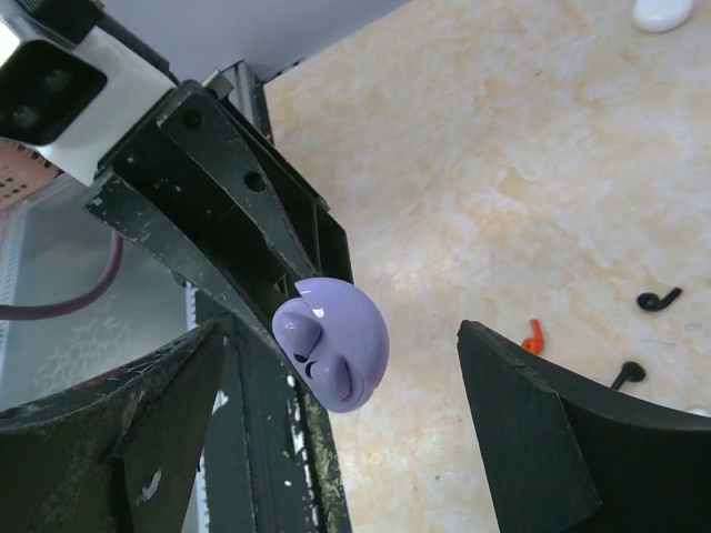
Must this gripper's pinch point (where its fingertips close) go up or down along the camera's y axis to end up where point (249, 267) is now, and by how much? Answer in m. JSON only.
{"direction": "up", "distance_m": 0.022}

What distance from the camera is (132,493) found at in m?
0.085

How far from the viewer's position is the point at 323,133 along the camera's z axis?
21.73 inches

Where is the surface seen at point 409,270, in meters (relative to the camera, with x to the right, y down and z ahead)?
(0.054, 0.000, 0.437)

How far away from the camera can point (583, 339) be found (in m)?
0.352

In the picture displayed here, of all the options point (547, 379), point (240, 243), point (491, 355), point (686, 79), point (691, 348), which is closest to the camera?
point (547, 379)

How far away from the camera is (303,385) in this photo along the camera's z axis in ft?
1.445

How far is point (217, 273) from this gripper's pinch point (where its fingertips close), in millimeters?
64

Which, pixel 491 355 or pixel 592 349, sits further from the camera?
pixel 592 349

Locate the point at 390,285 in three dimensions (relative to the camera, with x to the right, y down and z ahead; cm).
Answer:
(3.5, 1.6, 43.9)

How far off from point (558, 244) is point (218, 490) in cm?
39.9

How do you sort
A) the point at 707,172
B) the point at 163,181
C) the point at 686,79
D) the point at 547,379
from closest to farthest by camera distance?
the point at 547,379
the point at 163,181
the point at 707,172
the point at 686,79

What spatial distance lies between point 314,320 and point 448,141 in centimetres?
36.8

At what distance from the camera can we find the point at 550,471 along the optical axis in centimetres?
8.5

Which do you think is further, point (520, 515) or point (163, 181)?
point (163, 181)

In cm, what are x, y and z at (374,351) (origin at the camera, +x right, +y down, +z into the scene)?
(0.7, 2.7, 14.7)

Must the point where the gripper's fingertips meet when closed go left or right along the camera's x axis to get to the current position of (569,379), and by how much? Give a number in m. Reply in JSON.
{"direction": "right", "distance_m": 0.050}

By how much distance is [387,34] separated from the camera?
0.572 metres

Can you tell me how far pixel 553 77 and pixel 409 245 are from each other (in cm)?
23.2

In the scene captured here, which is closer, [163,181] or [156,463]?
[156,463]

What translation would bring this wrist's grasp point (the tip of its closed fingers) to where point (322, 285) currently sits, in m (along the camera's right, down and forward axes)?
(-0.008, -0.015, 0.004)

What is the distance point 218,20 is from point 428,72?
0.320m

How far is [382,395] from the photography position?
0.402 metres

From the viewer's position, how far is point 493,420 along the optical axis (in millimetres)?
116

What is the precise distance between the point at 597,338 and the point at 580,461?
1.042 feet

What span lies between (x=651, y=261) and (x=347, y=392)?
31.9 cm

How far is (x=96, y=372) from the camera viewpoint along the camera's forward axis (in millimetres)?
551
